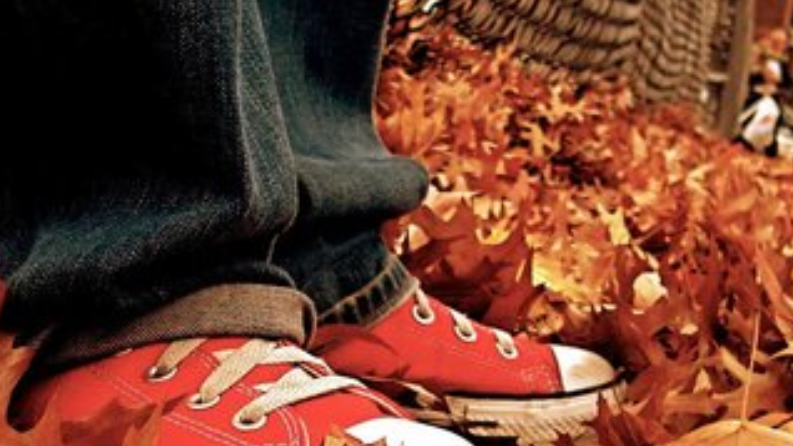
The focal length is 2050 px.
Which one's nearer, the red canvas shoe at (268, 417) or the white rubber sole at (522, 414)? the red canvas shoe
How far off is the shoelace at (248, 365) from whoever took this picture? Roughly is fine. approximately 0.97 metres
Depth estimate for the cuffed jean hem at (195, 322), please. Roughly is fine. approximately 0.98 metres
